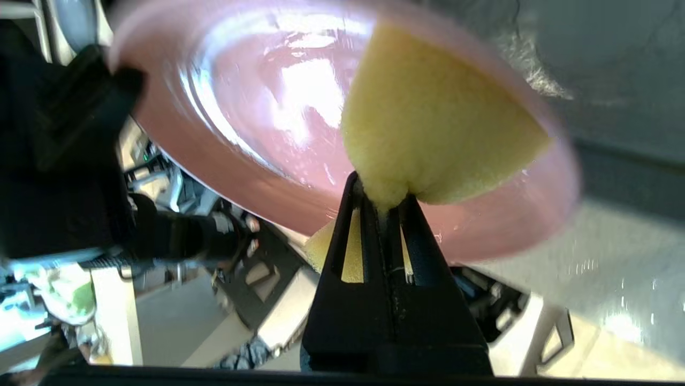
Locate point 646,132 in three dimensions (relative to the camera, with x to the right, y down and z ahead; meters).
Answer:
(0.375, -0.072, 0.419)

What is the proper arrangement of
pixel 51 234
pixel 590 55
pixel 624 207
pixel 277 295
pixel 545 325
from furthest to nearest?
pixel 545 325
pixel 277 295
pixel 590 55
pixel 624 207
pixel 51 234

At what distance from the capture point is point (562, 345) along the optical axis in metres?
0.997

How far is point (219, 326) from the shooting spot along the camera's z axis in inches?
71.84

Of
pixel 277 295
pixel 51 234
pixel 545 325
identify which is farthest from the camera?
pixel 545 325

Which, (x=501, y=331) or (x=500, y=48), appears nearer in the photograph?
(x=500, y=48)

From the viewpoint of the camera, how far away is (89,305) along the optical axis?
1.382 meters

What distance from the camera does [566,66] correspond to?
46.1cm

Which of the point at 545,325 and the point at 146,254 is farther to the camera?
the point at 545,325

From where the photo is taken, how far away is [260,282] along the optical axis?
1.969 feet

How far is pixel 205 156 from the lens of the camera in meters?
0.211

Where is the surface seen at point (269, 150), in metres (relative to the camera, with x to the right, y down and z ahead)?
(-0.046, -0.026, 0.218)

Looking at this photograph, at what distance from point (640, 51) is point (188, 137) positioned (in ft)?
1.680

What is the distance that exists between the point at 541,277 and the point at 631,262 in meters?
0.067

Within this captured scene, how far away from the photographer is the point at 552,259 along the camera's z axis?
0.300 metres

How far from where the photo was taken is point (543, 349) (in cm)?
104.1

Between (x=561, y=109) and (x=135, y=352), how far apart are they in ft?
4.932

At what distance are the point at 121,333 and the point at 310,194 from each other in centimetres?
140.1

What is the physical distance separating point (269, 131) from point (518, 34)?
45.5 cm

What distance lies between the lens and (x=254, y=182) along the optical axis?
0.775 feet

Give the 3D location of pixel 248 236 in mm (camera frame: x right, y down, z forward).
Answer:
(-169, 80, 620)

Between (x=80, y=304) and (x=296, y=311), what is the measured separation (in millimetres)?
1283
